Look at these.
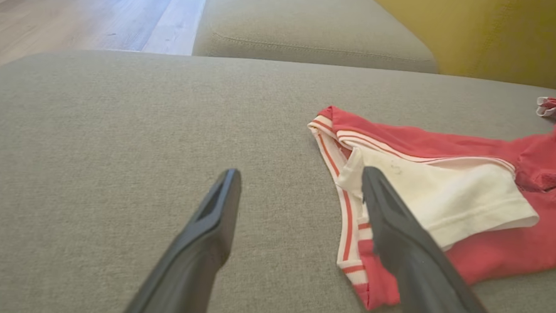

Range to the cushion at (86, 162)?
0.248 m
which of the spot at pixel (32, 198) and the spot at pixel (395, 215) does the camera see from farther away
the spot at pixel (32, 198)
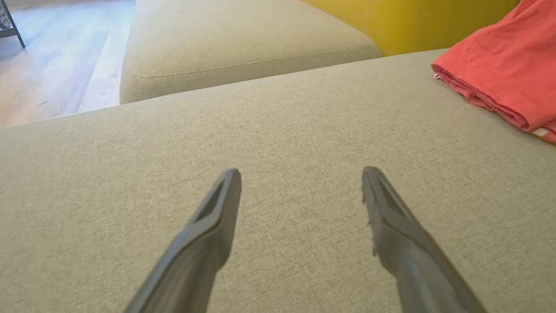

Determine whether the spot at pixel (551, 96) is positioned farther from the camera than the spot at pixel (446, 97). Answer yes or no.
no
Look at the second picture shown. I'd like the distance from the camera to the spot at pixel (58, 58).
1.696 m
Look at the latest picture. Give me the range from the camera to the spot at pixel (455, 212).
0.206 m
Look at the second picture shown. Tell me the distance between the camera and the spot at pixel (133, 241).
0.203 m
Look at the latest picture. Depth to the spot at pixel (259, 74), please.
0.599 m
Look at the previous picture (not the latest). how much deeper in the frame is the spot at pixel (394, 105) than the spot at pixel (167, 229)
0.158 m
